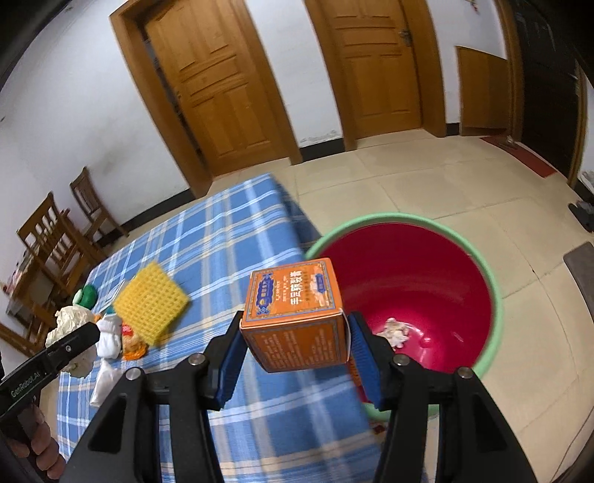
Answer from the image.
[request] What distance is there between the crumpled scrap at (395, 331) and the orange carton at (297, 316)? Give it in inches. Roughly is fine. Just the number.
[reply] 14
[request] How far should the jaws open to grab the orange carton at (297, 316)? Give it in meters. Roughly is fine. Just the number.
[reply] 0.05
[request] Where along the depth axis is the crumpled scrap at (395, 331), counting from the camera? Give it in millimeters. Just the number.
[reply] 389
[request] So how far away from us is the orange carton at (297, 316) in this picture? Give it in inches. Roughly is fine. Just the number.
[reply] 4
